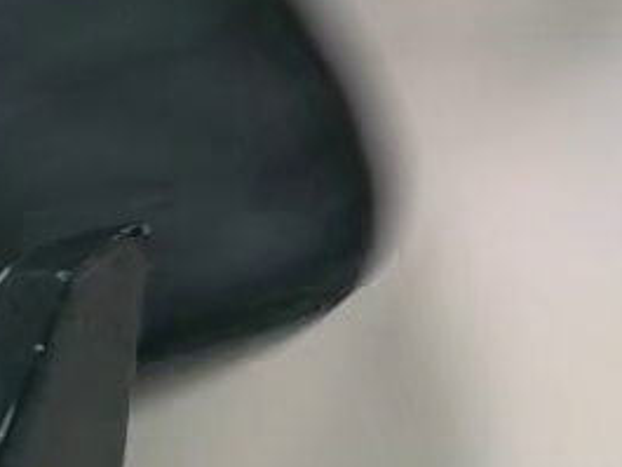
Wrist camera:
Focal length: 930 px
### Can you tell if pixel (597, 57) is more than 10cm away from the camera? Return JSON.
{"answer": true}

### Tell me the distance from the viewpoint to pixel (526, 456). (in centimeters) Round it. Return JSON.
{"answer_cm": 15}

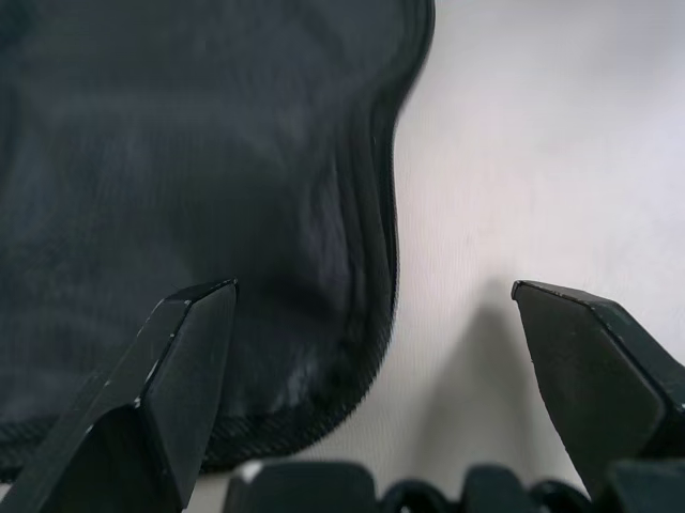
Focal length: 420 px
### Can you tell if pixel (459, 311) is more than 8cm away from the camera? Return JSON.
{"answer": true}

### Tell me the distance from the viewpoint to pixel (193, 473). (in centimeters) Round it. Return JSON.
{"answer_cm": 7}

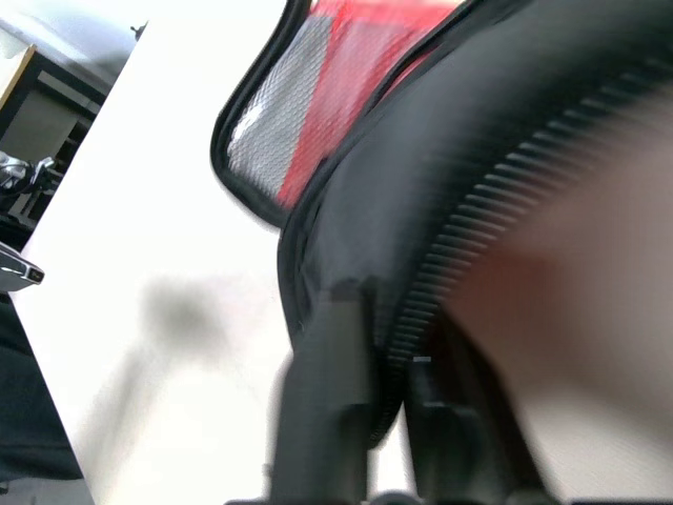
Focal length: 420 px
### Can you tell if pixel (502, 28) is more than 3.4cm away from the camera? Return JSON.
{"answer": true}

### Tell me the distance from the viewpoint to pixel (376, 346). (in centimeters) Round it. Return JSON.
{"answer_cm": 7}

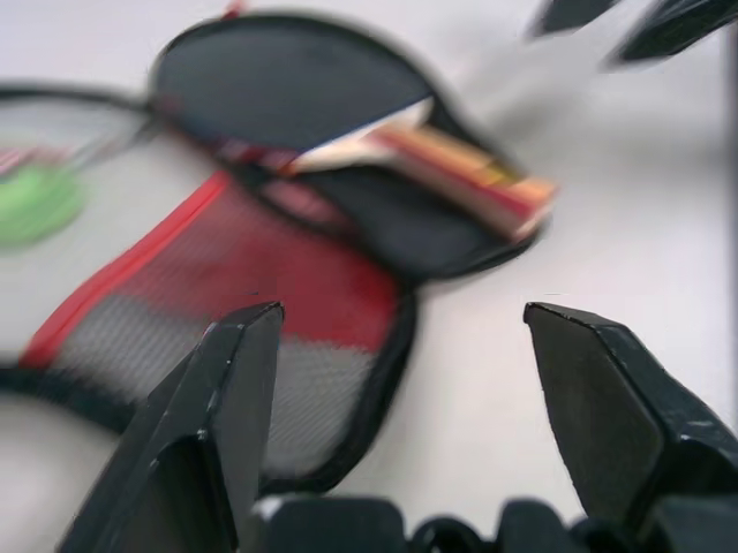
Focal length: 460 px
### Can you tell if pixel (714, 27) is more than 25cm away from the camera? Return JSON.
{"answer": false}

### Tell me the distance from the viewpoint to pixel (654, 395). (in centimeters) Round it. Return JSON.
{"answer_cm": 6}

